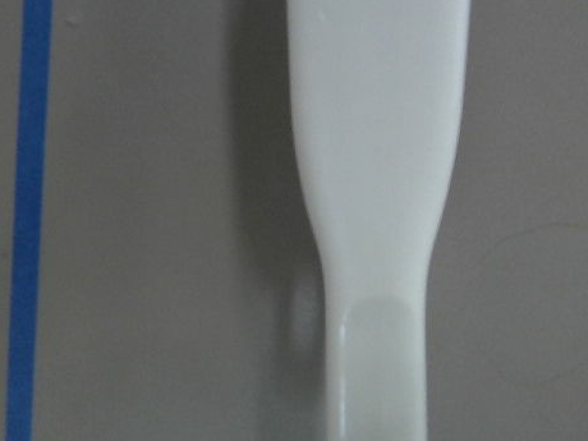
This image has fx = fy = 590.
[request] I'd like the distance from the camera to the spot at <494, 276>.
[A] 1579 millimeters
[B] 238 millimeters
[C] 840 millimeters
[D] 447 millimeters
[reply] B
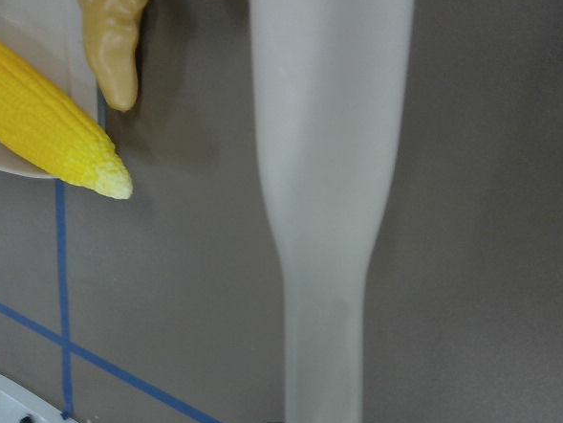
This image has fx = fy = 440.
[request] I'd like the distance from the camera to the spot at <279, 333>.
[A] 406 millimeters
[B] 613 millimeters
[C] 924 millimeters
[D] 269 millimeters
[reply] D
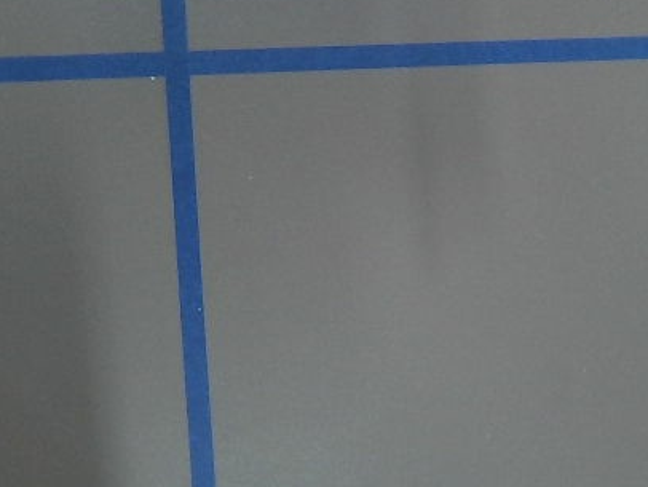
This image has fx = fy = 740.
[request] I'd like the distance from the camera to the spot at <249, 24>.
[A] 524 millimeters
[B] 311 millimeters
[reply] B
